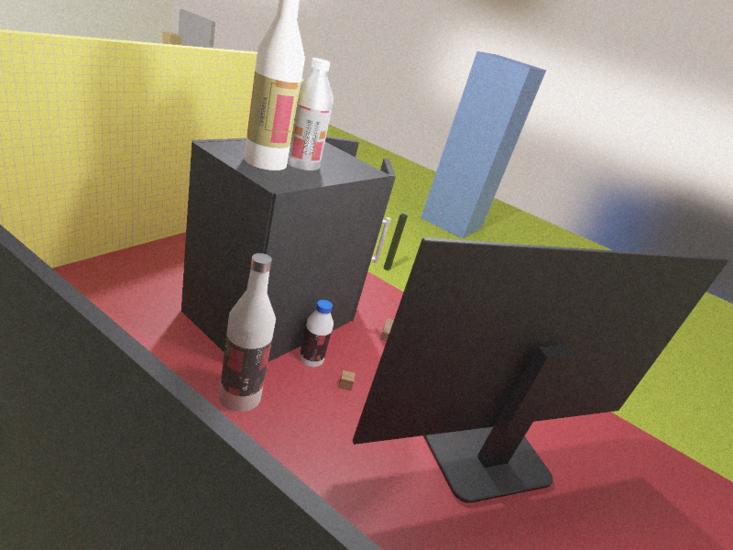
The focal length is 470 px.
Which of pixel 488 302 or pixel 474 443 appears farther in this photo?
pixel 474 443

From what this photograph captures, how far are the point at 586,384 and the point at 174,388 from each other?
72.3 cm

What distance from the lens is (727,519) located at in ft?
3.03

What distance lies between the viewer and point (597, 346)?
814 millimetres

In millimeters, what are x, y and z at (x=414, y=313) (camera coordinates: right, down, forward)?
(63, 51, 622)

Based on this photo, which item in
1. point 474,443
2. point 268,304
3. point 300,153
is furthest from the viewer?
point 474,443

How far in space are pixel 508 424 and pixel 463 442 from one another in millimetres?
129

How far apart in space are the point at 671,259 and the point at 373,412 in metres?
0.52

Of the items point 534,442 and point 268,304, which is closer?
point 268,304

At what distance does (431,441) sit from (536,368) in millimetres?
260

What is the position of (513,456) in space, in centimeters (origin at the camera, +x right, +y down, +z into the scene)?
(28.2, 34.7, 91.1)

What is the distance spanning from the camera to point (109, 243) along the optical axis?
1.15 meters

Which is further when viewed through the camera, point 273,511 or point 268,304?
point 268,304

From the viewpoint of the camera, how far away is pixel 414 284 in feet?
1.95

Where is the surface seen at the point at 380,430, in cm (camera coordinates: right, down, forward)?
(2.2, 24.3, 74.3)

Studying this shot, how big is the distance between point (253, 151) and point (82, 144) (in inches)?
17.00

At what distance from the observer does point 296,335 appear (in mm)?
1004

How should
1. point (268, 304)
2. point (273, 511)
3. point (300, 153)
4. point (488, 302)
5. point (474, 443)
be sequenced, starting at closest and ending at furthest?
point (273, 511) → point (488, 302) → point (268, 304) → point (300, 153) → point (474, 443)

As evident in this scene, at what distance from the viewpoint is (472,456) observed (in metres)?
0.89

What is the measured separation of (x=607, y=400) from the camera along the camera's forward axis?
0.94 meters

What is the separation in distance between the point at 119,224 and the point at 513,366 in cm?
95.4

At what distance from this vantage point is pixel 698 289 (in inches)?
32.22

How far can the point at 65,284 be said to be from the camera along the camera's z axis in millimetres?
581
